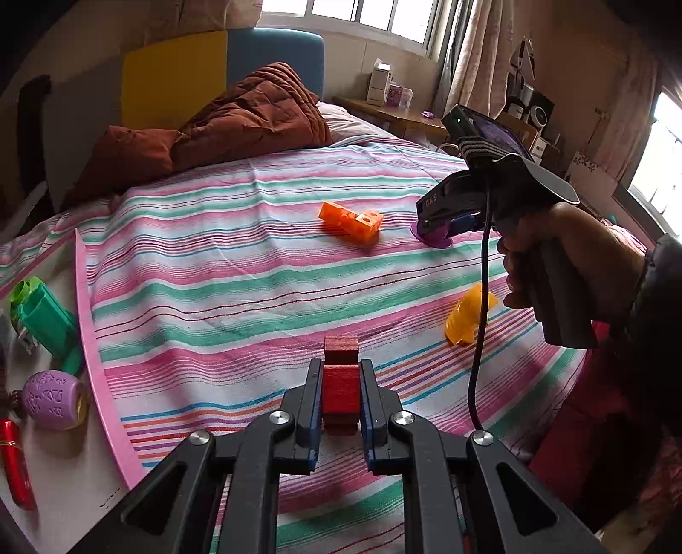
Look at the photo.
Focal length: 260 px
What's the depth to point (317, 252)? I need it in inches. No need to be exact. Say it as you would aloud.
ten inches

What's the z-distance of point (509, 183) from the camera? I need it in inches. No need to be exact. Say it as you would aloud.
five inches

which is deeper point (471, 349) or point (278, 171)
point (278, 171)

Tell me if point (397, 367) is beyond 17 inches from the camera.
no

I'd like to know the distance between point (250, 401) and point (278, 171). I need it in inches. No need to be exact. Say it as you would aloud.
thirteen inches

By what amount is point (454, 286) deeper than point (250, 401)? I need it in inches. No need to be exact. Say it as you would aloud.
four inches

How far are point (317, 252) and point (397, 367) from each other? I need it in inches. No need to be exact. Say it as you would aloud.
five inches

